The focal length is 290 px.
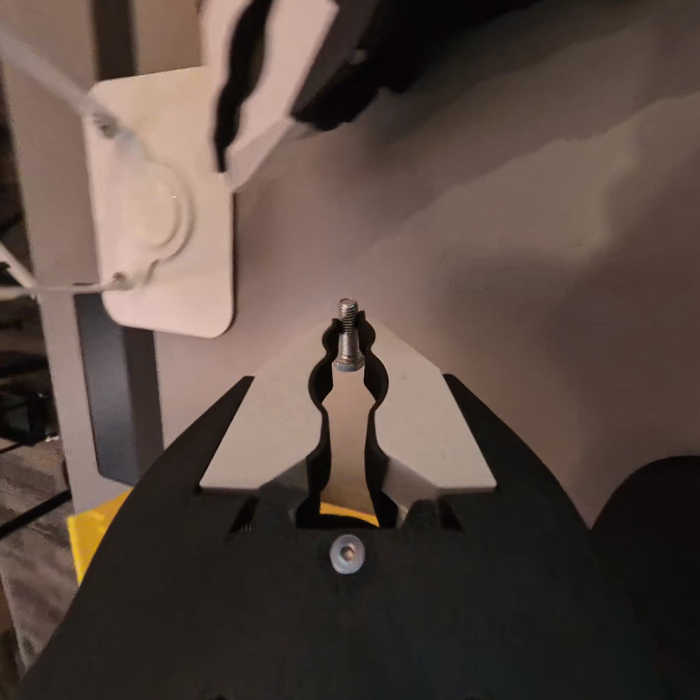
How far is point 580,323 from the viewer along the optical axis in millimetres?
203

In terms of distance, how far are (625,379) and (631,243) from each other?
0.090 meters

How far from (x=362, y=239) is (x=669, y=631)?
35.7 cm

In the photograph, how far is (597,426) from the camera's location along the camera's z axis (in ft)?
0.695

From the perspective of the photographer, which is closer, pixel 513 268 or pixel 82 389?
pixel 513 268

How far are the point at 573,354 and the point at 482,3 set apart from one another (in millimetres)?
212

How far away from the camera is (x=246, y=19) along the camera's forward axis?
13.3cm

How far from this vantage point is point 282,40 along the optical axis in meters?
0.125

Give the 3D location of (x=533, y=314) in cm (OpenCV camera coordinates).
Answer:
(13.1, -2.5, 21.0)

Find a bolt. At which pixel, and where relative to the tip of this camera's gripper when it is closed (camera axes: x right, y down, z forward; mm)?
[347, 337], offset (-1, 9, -8)

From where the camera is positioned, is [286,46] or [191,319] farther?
[191,319]

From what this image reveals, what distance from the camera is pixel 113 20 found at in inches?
10.29

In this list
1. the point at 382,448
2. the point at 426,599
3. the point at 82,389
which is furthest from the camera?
the point at 82,389

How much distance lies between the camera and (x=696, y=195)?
6.83 inches

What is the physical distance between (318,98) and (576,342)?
21.7 cm

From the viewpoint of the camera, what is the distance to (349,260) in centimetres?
24.2

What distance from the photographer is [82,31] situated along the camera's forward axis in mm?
273

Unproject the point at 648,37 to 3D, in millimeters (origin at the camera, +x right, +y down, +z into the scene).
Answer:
(170, -178, 167)
